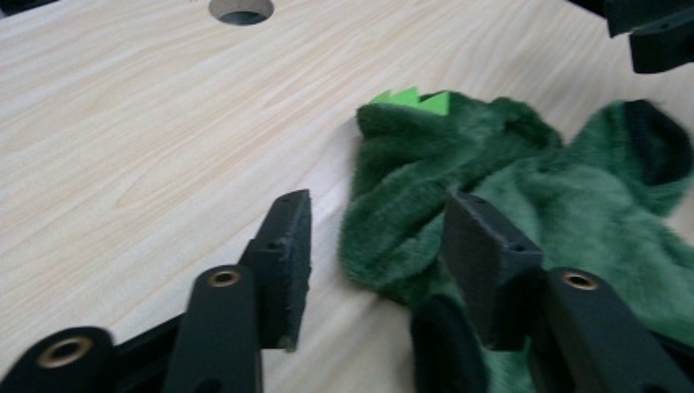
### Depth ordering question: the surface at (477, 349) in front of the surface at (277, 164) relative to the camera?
yes

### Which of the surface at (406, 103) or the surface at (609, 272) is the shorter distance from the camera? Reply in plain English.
The surface at (609, 272), I think.

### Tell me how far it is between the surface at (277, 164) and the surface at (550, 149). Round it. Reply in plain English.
Close to 14 cm.

